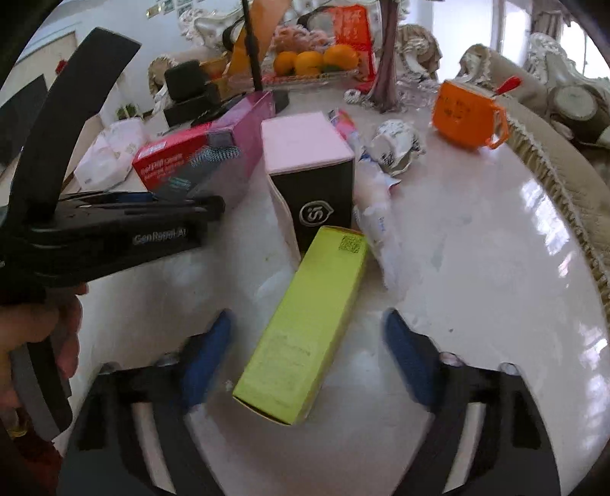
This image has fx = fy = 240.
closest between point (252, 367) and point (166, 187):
point (252, 367)
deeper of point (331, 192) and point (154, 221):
point (331, 192)
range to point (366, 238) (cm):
12
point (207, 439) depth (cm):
8
